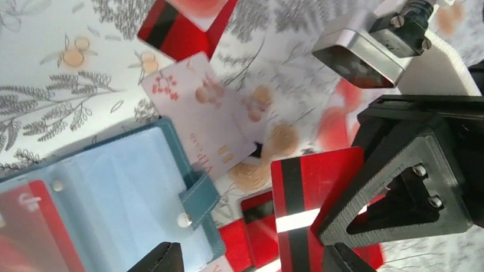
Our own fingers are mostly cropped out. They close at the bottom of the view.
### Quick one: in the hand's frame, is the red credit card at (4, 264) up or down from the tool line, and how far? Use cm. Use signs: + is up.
-5.6

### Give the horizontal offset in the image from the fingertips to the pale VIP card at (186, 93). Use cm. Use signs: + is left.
+4.8

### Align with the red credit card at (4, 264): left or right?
left

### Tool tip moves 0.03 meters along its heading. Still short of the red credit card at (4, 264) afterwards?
yes

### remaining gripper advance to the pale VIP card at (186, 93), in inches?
6.3

